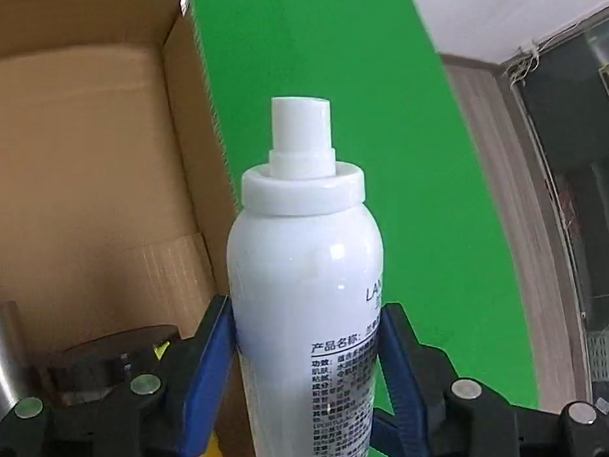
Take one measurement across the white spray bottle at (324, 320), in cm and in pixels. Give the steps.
Actual size: about 3.7 cm
Edge pixels: (235, 320), (378, 320)
Size in the image = 378 - 235 = 143 px
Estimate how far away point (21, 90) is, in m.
0.23
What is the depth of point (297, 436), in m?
0.10
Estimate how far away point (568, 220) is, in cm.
190.0
